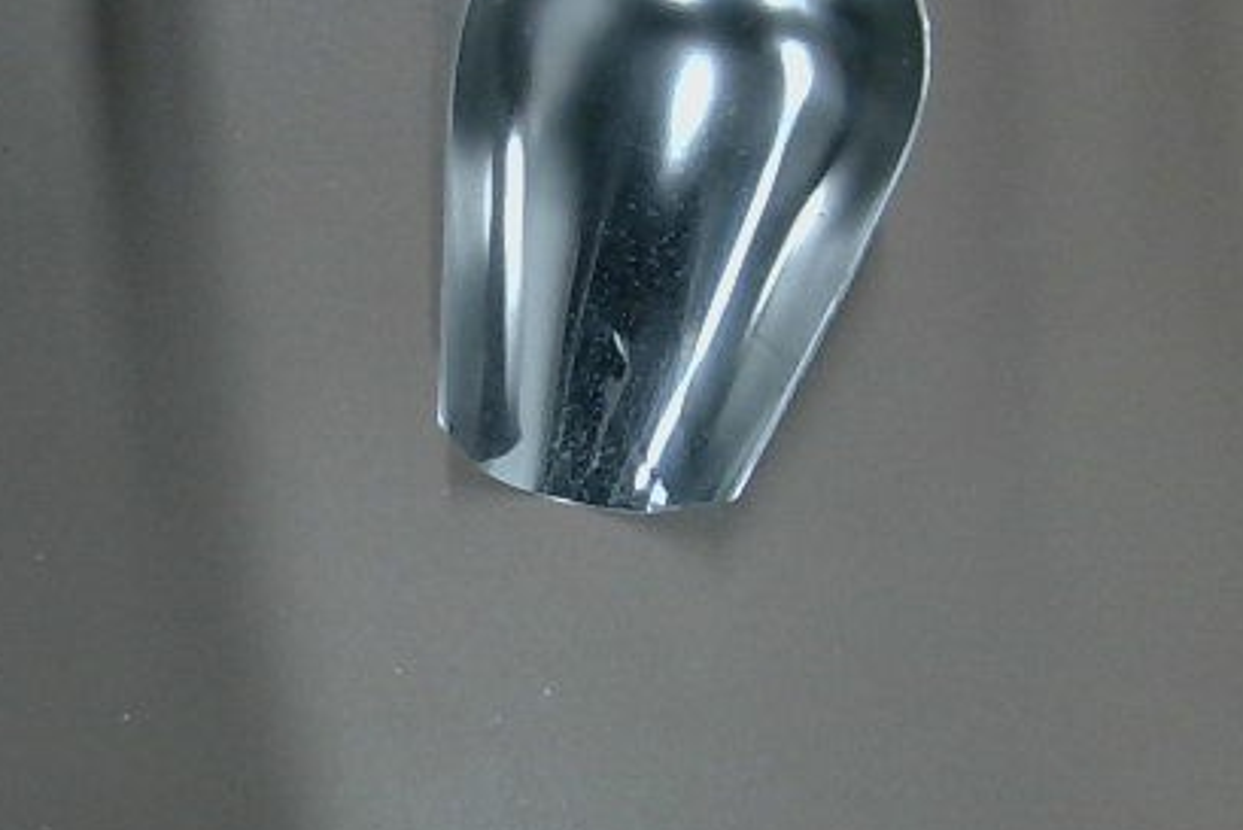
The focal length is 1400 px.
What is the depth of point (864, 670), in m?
0.337
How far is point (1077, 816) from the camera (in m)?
0.339
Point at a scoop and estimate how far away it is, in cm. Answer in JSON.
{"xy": [679, 196], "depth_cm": 30.6}
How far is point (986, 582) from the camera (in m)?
0.335
